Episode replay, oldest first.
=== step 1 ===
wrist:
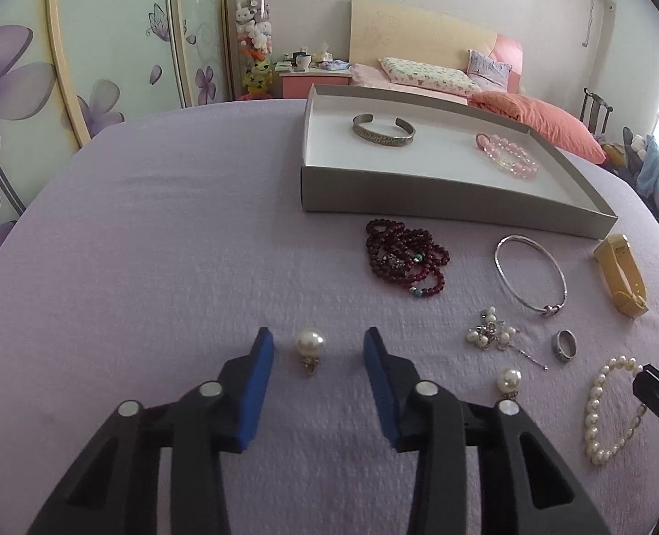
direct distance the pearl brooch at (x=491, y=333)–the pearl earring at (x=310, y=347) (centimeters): 9.5
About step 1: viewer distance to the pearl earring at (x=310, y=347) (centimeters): 11.9
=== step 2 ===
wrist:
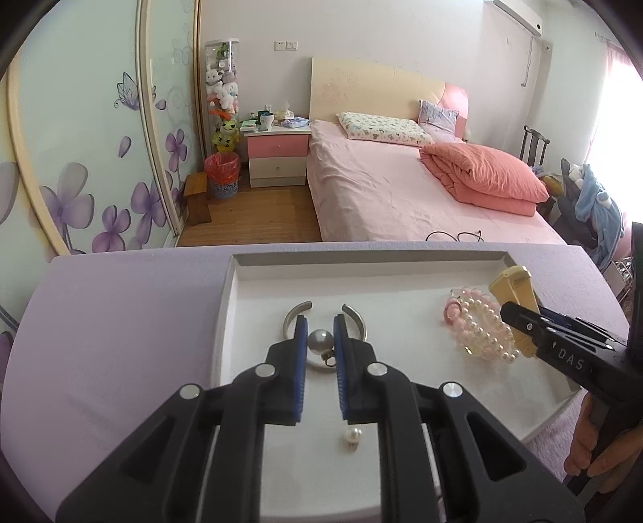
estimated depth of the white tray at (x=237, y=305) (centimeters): 20.8
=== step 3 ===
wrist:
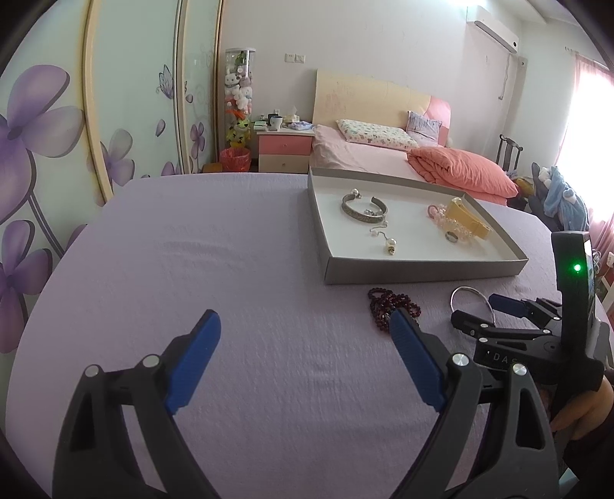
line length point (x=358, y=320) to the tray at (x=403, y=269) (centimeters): 6.7
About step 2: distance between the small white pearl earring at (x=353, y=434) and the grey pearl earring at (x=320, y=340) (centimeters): 8.1
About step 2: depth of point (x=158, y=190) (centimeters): 109.4
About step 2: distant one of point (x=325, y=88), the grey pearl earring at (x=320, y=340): point (x=325, y=88)
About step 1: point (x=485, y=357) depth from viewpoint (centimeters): 12.6
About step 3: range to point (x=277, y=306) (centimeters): 19.9
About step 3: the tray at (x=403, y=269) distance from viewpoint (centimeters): 21.3
